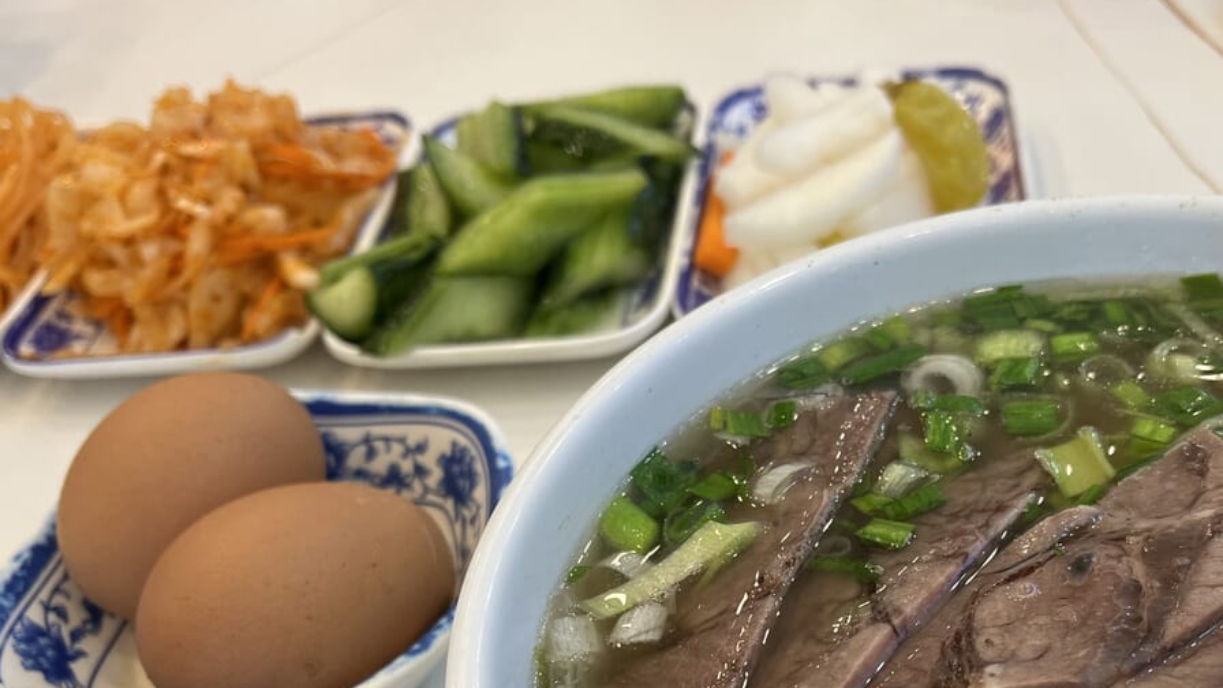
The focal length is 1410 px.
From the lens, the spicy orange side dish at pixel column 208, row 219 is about 34.0 centimetres away.
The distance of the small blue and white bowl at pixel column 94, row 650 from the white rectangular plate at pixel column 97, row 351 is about 11.0 centimetres.
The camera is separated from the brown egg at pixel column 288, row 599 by 23.4 centimetres.
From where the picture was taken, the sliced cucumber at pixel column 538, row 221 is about 33.4 centimetres away.
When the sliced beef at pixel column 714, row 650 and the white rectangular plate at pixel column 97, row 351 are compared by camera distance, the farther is the white rectangular plate.
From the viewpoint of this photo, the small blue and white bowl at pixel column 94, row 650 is 26.1 centimetres away.
